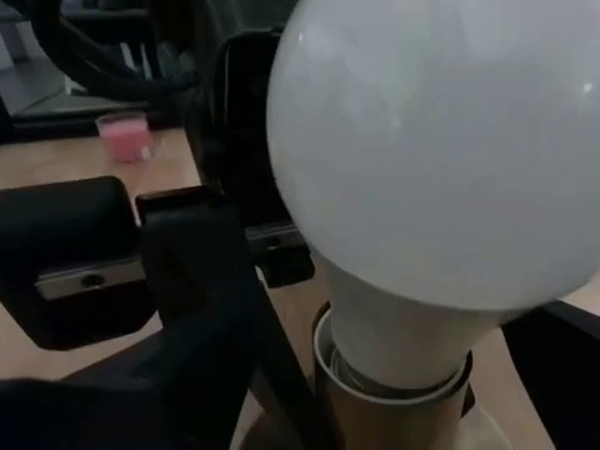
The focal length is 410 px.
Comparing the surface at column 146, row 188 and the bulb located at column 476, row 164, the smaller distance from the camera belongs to the bulb located at column 476, row 164.
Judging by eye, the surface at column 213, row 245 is 5.0 in from the camera.
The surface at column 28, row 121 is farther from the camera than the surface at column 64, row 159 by 3.5 in.
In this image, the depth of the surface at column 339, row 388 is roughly 3.9 in.
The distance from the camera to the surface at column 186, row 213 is 5.1 in.
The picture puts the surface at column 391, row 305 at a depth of 2.6 in.
